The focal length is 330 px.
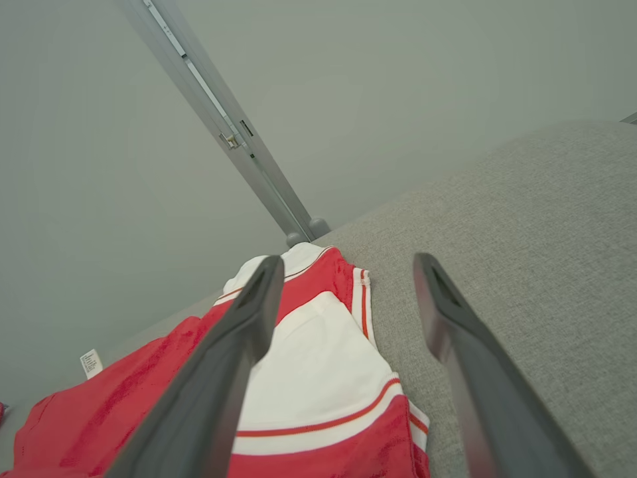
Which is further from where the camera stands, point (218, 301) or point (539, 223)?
point (218, 301)

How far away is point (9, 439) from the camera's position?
1.380 feet

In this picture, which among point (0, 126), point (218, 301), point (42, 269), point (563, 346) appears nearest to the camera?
point (563, 346)

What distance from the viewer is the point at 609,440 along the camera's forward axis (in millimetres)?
140

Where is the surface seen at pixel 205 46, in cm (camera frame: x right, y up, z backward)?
(-18.8, 32.1, -54.6)

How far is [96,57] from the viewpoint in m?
0.527

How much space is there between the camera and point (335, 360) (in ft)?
0.765

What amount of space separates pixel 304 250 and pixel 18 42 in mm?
548

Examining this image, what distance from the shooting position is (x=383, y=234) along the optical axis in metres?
0.354

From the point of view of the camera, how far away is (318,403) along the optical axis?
0.702ft

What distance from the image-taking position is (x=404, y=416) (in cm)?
17.5

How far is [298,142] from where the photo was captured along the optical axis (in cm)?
65.3

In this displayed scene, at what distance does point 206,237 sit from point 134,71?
0.330m

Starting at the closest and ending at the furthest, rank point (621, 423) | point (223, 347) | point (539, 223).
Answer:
point (223, 347) < point (621, 423) < point (539, 223)

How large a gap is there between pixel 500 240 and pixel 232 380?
0.845 ft

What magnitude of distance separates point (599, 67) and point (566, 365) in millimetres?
821

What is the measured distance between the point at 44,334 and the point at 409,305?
0.892 m

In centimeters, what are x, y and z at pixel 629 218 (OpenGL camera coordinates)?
(22.9, 1.5, -22.2)

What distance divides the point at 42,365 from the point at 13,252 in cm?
32.6

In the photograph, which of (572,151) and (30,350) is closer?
(572,151)

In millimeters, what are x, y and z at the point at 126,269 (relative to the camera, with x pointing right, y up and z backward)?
(-415, -67, -724)

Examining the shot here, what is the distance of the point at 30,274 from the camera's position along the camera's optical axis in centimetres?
69.4

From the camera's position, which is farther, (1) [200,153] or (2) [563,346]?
(1) [200,153]
